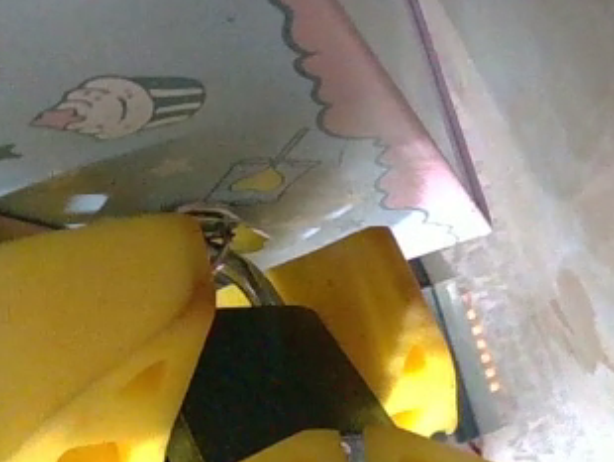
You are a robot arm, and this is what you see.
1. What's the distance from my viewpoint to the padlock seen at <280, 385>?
The padlock seen at <280, 385> sits about 10.7 cm away.
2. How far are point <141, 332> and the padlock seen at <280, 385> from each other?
Looks like 2.2 cm.
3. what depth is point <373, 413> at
Depth: 11.4 cm.
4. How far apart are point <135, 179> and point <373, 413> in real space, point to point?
Around 4.7 cm.
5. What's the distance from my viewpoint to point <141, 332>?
Maybe 9.6 cm.
